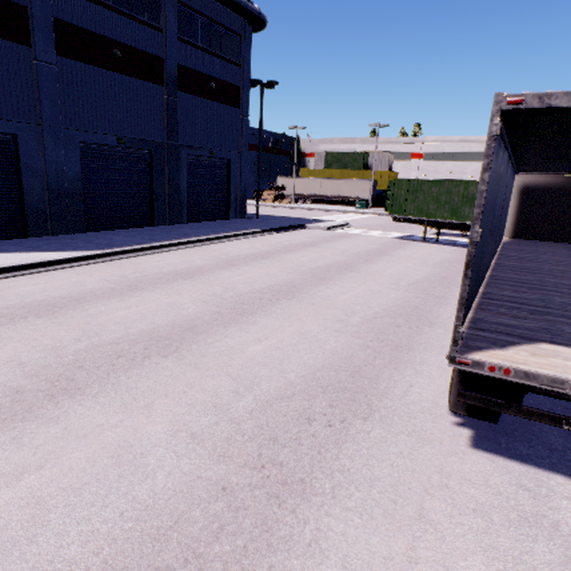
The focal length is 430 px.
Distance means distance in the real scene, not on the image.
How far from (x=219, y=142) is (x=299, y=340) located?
24.6 meters

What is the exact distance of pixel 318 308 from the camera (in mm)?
11248

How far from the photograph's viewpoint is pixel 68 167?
66.0 ft

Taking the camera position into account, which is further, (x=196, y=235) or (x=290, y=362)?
(x=196, y=235)

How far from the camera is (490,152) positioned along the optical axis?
14.7ft

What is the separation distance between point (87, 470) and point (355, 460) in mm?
3068

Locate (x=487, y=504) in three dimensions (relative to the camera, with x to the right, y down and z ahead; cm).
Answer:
(210, 230, 450)

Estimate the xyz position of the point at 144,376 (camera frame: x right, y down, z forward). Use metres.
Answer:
(-2.31, 1.50, 6.78)

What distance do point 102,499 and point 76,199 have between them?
19748 millimetres

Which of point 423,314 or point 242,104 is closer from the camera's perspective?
point 423,314

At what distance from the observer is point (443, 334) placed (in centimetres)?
986

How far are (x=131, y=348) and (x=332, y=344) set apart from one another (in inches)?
157

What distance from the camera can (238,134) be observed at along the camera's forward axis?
32.0 metres

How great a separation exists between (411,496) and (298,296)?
26.6ft

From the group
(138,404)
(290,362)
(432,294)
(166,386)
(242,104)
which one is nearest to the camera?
(138,404)

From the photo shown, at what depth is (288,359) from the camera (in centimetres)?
787

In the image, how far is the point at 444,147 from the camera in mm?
71370

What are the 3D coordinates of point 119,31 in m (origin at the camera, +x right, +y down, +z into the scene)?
(-8.45, -12.79, 21.65)

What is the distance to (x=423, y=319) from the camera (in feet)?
35.7

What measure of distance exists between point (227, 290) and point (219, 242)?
979cm

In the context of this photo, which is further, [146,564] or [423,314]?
[423,314]

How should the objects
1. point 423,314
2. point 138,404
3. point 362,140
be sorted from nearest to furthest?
point 138,404, point 423,314, point 362,140

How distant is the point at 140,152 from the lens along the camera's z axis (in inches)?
962
